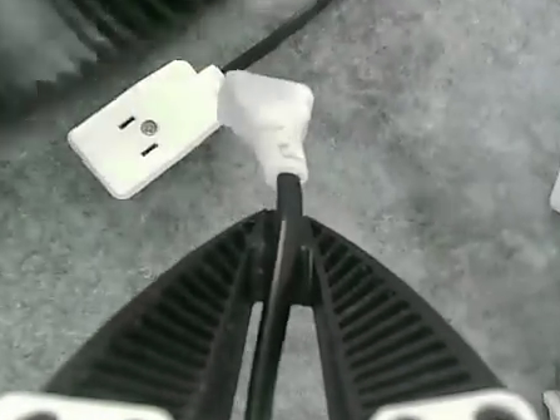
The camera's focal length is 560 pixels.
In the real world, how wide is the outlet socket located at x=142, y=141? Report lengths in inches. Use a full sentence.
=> A grasp on the outlet socket located at x=142, y=141 requires a jaw opening of about 1.2 inches.
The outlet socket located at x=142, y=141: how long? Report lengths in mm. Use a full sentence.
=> End to end, the outlet socket located at x=142, y=141 spans about 56 millimeters.
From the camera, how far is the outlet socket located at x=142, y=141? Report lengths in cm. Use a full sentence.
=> Seen from the camera, the outlet socket located at x=142, y=141 lies at a depth of 19.5 centimeters.
